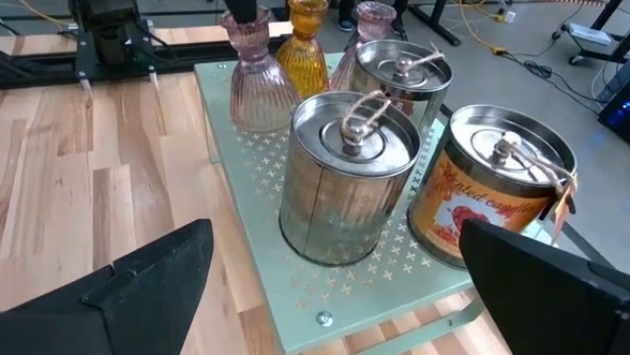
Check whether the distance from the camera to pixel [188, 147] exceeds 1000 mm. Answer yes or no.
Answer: No.
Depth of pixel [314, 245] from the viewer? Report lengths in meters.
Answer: Approx. 0.23 m.
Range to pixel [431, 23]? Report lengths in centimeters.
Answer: Approx. 311 cm.
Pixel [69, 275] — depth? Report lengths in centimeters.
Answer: Approx. 36 cm.
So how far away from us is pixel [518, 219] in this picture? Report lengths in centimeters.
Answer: Approx. 21 cm.
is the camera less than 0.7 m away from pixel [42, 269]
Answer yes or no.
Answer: Yes.
